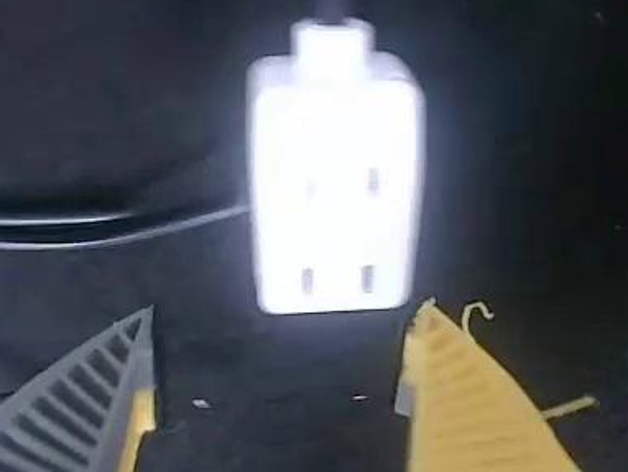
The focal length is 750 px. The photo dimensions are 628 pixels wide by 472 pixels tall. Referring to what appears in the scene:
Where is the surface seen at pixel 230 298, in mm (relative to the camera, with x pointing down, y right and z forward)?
(15, -20, 179)

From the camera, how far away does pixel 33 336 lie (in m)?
0.179

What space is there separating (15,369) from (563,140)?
14.1cm

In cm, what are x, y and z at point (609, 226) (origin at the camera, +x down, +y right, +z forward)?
(-0.2, 6.8, 18.1)

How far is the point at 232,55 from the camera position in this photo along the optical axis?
0.146m

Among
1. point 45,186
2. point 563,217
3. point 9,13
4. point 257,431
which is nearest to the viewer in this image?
point 9,13

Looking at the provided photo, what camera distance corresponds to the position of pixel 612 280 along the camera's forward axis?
0.624 feet

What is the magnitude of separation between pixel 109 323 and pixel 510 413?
10.6cm

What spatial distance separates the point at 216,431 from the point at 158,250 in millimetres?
61

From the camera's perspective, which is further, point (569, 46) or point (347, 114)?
point (569, 46)

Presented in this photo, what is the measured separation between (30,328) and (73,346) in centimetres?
1.2

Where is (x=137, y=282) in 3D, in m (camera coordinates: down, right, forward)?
(0.011, -0.042, 0.173)

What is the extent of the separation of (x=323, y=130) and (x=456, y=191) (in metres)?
0.056

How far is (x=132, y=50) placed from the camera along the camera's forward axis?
143mm

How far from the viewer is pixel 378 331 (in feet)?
0.624

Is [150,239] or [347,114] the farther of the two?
[150,239]

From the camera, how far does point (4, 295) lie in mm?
171

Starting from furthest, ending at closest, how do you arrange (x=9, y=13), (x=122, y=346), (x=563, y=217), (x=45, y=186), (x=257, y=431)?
1. (x=257, y=431)
2. (x=563, y=217)
3. (x=45, y=186)
4. (x=9, y=13)
5. (x=122, y=346)

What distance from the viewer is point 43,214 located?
0.161 metres

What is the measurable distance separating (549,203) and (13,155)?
118 mm

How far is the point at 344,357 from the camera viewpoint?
0.636ft

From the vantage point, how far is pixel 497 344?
0.650 ft
